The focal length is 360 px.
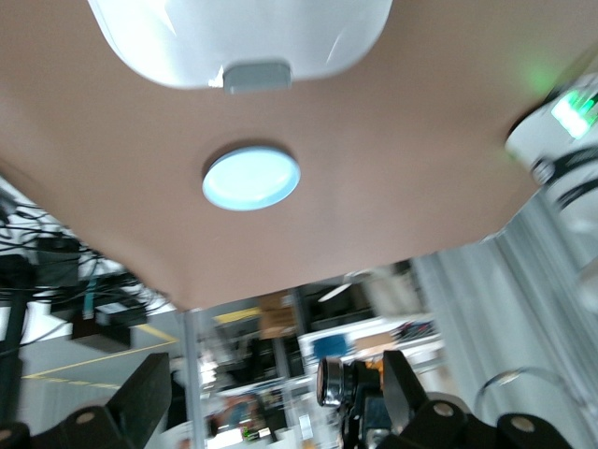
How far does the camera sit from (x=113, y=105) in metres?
0.51

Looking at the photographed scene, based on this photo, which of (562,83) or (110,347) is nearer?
(562,83)

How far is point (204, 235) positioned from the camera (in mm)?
886

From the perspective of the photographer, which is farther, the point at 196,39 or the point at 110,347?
the point at 110,347

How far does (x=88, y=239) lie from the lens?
786 mm

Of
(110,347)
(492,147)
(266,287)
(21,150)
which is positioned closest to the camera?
(21,150)

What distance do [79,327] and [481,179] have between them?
1.17 m

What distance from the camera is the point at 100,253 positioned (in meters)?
0.85

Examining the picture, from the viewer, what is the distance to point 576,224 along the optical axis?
679 mm

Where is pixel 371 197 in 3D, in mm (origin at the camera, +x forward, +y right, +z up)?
(919, 178, 71)

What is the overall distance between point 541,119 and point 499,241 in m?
0.83

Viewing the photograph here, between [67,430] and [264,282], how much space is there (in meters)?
1.18

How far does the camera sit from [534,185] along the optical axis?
1083 mm

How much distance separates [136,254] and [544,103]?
0.97 meters

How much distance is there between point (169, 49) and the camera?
30.5cm

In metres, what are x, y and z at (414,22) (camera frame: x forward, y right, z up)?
(0.508, 0.160, 0.287)

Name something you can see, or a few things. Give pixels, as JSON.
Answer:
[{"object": "switch", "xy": [335, 382]}]

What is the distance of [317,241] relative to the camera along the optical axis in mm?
1071
